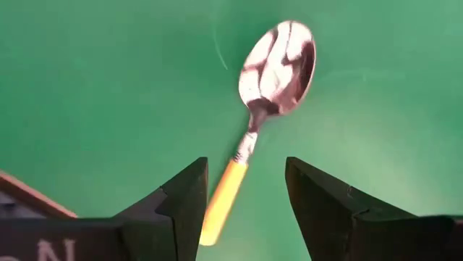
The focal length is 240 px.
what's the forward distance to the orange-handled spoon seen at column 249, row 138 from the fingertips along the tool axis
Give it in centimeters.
6.4
